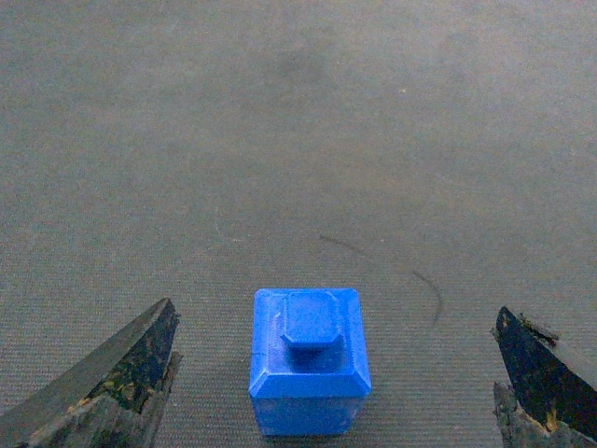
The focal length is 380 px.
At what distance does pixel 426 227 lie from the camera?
28.7 centimetres

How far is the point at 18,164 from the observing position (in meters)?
0.315

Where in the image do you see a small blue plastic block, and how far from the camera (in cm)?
(310, 360), 13.1 cm

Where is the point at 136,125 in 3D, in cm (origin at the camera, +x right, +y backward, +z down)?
(-16.3, -36.1, -10.4)

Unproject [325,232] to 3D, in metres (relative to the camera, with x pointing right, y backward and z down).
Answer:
(0.013, -0.278, 0.000)

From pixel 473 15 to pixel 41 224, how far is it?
0.673 m

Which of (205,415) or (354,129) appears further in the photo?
(354,129)

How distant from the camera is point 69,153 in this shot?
329 mm

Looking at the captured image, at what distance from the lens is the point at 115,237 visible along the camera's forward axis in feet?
0.879

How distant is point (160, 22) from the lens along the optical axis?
20.44 inches

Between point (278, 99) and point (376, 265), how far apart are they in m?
0.234

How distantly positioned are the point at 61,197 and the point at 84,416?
0.282 metres

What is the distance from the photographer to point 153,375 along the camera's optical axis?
87mm

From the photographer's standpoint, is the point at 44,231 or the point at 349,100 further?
the point at 349,100

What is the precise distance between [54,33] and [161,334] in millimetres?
566

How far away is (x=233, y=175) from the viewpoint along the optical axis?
1.042 feet

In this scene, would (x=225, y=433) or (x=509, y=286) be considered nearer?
(x=225, y=433)

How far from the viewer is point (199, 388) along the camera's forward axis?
200 mm
